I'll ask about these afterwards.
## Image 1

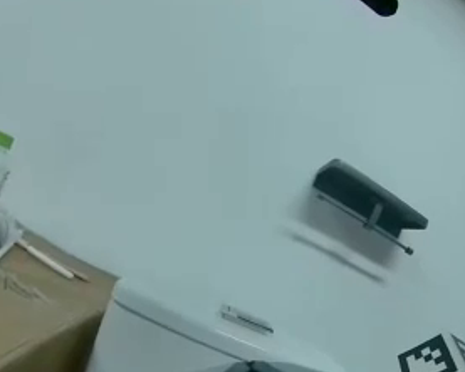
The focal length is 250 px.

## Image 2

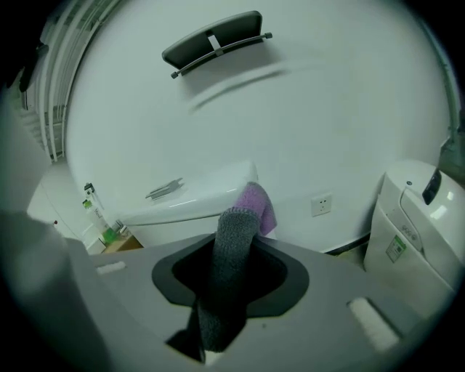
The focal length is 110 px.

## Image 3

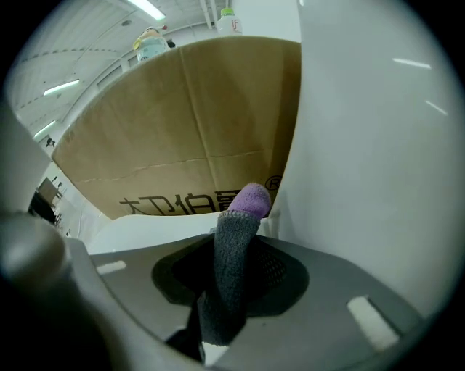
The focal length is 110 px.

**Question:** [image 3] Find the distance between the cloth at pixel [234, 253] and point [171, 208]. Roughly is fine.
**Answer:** 0.20 m

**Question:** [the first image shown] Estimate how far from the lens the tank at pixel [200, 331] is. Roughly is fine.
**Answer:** 0.28 m

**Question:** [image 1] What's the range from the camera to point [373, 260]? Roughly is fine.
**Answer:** 0.58 m

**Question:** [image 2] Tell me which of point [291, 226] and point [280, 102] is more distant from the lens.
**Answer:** point [291, 226]

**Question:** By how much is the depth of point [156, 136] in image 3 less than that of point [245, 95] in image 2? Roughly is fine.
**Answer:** 0.16 m

